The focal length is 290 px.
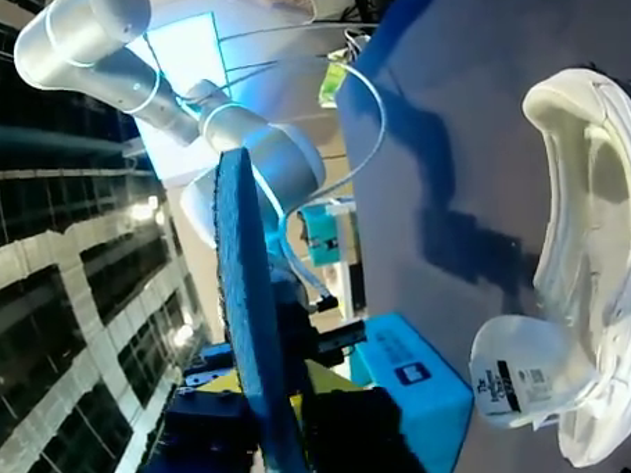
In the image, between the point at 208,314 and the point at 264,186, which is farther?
the point at 208,314

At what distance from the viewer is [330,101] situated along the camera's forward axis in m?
1.607

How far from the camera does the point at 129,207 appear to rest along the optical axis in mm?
5166

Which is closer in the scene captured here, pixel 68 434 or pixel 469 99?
pixel 469 99

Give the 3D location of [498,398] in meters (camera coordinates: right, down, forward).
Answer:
(0.097, 0.080, 0.111)

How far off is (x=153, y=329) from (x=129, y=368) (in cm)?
116.1

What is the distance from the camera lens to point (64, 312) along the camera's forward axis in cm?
303.9

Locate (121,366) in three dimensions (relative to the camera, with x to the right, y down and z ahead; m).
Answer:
(-3.280, 2.234, 3.852)

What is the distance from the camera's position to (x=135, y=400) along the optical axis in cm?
387.5

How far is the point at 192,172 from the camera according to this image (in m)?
2.090

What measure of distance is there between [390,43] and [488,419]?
56.6 centimetres

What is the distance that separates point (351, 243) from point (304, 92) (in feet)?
3.696

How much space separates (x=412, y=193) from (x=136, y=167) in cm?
673.7

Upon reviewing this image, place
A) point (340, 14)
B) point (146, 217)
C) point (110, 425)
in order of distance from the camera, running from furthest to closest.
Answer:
point (146, 217) > point (110, 425) > point (340, 14)

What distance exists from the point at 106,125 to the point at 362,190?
20.249ft

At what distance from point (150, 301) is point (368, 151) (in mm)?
5841

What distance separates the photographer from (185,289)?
21.134 ft

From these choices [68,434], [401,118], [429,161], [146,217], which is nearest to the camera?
[429,161]

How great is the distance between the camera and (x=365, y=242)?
937 millimetres

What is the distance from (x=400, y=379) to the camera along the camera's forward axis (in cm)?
45.1

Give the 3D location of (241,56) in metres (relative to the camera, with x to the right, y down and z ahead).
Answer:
(-0.451, -1.206, 1.639)

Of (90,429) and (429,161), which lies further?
(90,429)

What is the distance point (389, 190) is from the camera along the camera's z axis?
2.172ft
